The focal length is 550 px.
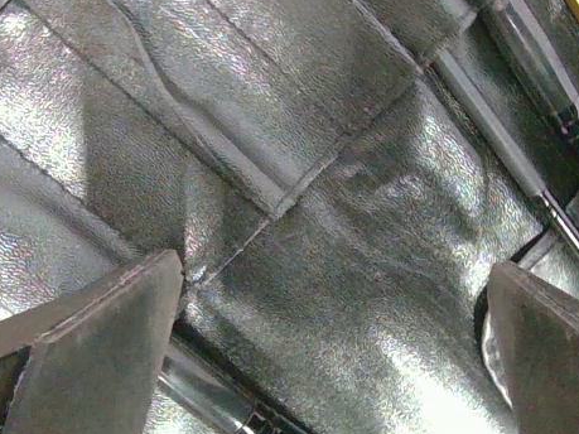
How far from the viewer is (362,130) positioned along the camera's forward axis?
0.489ft

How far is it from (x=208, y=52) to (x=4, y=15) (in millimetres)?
49

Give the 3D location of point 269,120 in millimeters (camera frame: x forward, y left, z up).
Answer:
(147, 5, 26)

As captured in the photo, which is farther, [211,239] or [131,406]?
[211,239]

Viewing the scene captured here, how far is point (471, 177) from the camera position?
15.3 centimetres

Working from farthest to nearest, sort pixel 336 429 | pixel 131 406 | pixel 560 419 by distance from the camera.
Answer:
1. pixel 336 429
2. pixel 131 406
3. pixel 560 419

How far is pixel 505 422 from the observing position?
0.571ft

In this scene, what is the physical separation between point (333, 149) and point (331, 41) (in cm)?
2.9

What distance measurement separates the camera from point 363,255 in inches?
6.20

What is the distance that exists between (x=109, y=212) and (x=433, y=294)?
0.095 m

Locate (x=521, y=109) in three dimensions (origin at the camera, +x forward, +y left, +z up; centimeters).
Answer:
(14.8, -6.6, 3.1)

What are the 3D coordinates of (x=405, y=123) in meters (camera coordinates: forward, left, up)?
(0.149, -0.032, 0.026)

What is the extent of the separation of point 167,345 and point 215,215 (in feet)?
0.119

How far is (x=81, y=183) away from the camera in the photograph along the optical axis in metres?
0.147

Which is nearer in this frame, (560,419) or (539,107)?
(560,419)

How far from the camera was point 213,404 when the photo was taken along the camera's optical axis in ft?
0.526

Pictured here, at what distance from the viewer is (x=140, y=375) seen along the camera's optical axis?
0.127m

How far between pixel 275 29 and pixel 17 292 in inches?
3.90

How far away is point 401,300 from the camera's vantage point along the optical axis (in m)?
0.161

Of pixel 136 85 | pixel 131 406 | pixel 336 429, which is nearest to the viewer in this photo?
pixel 131 406

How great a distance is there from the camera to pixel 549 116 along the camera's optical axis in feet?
0.478

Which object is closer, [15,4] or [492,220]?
[15,4]

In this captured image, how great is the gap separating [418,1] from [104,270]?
11.2cm
